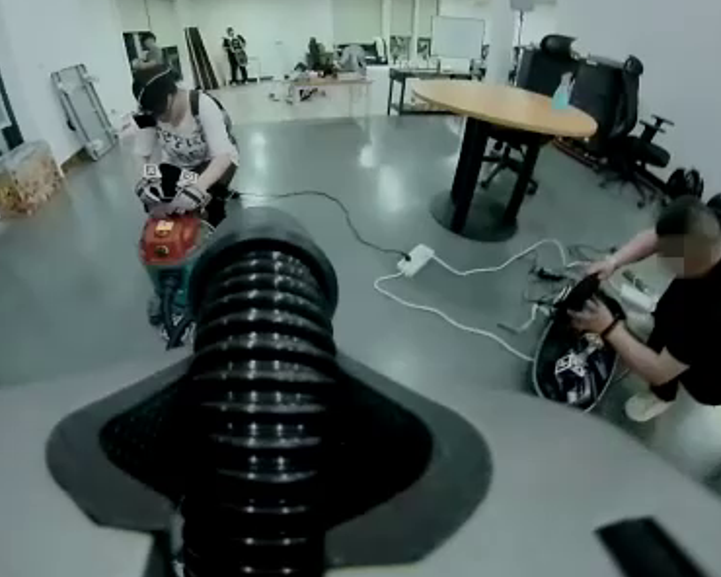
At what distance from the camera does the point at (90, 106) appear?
Approx. 2.0m

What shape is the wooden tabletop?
The wooden tabletop is round.

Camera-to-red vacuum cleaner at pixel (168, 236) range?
Approx. 0.9m

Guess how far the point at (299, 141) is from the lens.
Approx. 2.7m

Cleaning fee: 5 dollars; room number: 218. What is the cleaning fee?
The cleaning fee is 5 dollars.

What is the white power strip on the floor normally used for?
Powering several electrical devices

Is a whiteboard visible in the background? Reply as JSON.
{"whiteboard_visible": true}

